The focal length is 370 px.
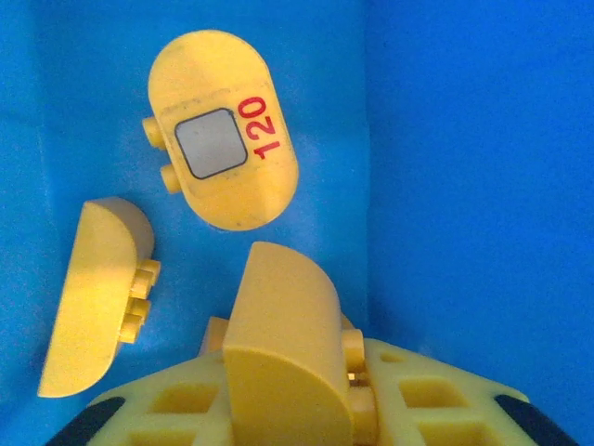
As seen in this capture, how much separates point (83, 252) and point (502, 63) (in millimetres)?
124

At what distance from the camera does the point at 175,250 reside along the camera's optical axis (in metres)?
0.15

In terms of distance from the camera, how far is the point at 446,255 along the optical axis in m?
0.11

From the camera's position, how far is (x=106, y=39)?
13.3 centimetres

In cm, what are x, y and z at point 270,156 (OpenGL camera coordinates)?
(-1.0, 2.2, -11.8)

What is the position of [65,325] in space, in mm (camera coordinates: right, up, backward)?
(-73, -32, -112)

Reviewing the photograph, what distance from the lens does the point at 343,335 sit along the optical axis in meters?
0.08

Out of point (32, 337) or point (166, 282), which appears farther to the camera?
point (166, 282)

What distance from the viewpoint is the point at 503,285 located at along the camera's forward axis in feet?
0.29

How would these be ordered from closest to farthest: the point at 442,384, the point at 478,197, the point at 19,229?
the point at 442,384, the point at 478,197, the point at 19,229

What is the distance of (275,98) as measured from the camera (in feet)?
0.38

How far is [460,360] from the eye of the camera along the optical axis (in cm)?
10.5

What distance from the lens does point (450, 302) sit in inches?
4.27

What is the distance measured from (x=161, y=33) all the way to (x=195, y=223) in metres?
0.07

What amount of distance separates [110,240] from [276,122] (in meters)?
0.06

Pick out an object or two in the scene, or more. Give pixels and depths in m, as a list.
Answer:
- yellow curved lego [283, 344]: 0.059 m

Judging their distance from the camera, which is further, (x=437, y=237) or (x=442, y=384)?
(x=437, y=237)

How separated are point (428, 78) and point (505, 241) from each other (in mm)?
55
